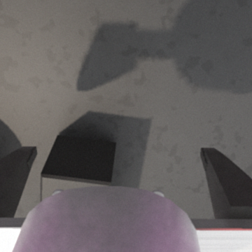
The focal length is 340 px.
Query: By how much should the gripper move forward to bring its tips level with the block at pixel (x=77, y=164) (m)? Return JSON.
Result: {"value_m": 0.013}
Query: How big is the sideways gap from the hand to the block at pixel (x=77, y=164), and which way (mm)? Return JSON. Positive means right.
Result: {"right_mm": -26}
